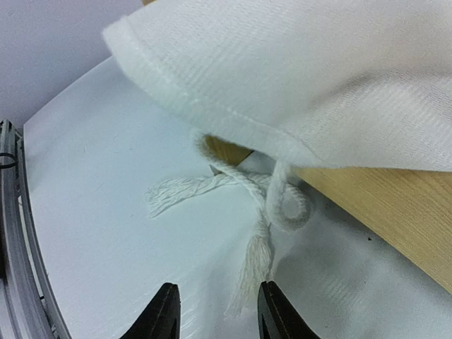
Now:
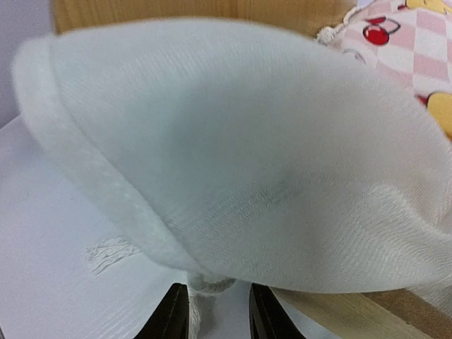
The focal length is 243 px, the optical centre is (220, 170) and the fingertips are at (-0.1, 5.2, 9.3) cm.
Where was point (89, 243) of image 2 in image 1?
[150, 184]
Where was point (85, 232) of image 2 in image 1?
[146, 175]
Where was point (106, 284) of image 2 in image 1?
[166, 225]
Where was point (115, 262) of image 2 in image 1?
[176, 203]
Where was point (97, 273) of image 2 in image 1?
[156, 215]
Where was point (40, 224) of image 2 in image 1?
[98, 174]
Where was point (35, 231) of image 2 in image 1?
[92, 181]
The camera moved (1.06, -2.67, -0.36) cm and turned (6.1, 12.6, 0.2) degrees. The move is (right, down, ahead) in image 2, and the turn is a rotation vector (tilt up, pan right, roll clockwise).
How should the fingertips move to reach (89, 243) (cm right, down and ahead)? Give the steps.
Match in image 1: (150, 184)
Lens distortion: too large to triangulate
Estimated depth ≈ 16.5 cm
Right of the camera ≈ -10.3 cm
Down from the camera ≈ 5.7 cm
From the fingertips = (right, down, depth) - fingertips = (-10.3, 5.7, 16.5) - (-0.1, 5.2, 9.3) = (-10.2, 0.5, 7.2) cm
Between the fingers? no
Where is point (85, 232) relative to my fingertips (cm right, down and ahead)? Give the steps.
Match in image 1: (146, 175)
Lens distortion: too large to triangulate
Estimated depth ≈ 17.1 cm
Right of the camera ≈ -10.9 cm
Down from the camera ≈ 5.1 cm
From the fingertips = (right, down, depth) - fingertips = (-10.9, 5.1, 17.1) - (-0.1, 5.2, 9.3) = (-10.8, -0.1, 7.8) cm
Between the fingers? no
